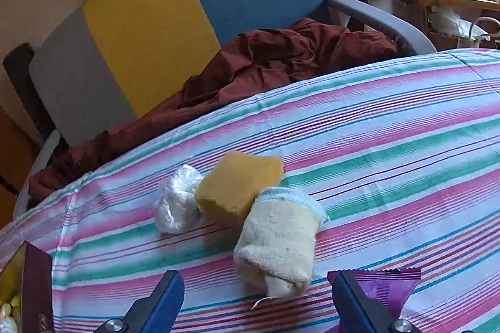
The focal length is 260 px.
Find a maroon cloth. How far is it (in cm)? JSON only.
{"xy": [284, 54], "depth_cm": 45.5}
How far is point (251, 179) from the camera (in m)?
0.203
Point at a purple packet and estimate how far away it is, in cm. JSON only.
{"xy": [389, 288], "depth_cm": 12.8}
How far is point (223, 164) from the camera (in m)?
0.225
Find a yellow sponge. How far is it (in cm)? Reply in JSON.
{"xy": [238, 188], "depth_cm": 20.0}
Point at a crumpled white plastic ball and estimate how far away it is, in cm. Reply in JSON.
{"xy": [175, 199], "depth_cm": 23.5}
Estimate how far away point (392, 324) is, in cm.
7.1
